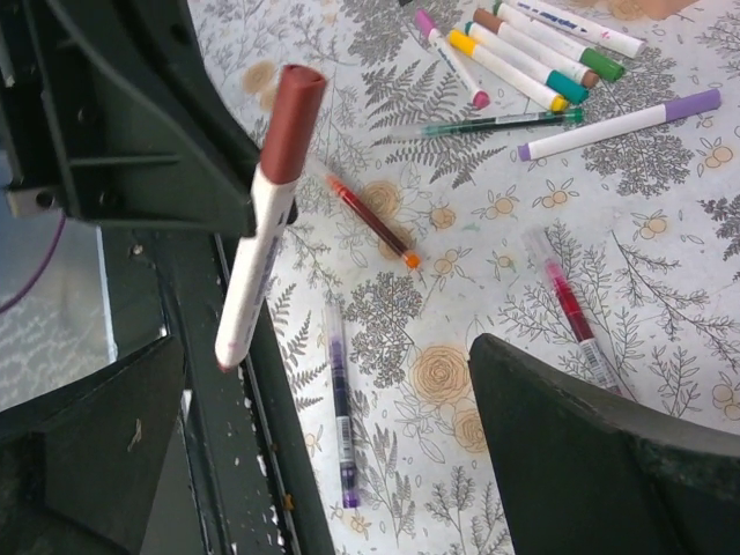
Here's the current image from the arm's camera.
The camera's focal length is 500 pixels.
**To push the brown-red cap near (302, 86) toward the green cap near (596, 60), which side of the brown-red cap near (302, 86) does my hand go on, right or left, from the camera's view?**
left

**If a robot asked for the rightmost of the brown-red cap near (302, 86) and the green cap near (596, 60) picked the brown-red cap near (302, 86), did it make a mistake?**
yes

